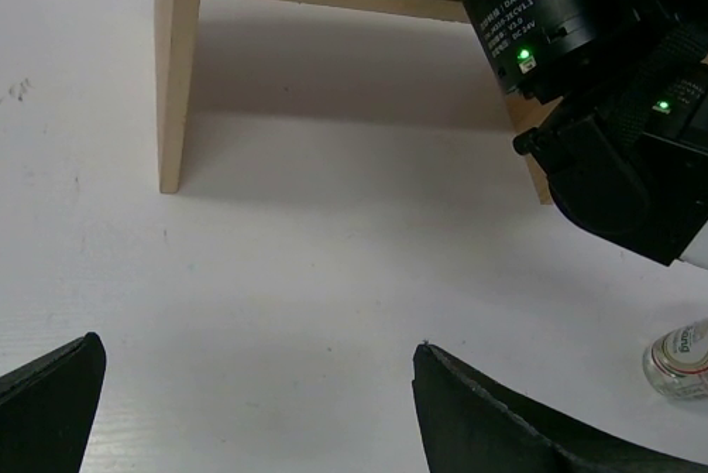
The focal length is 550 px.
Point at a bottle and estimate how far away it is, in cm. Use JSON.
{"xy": [690, 362], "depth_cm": 46.3}
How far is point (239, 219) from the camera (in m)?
0.48
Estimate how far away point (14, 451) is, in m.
0.10
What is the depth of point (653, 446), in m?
0.48
